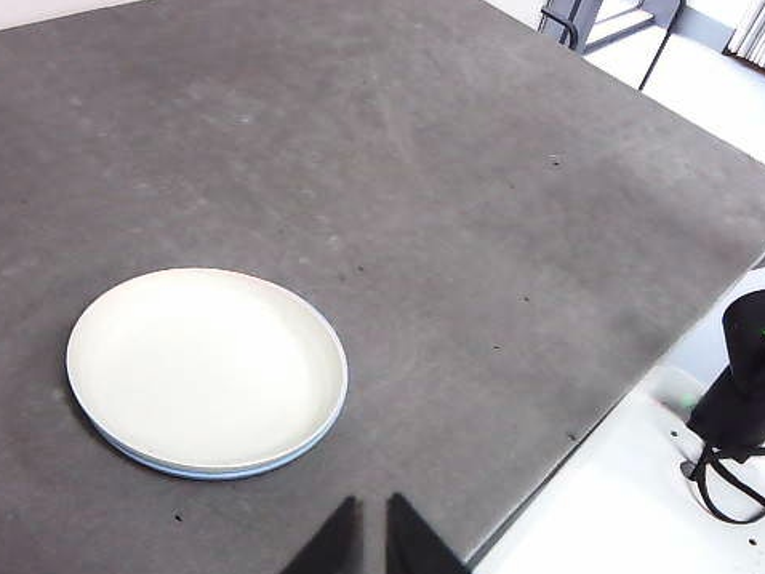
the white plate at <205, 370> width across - 8 inches
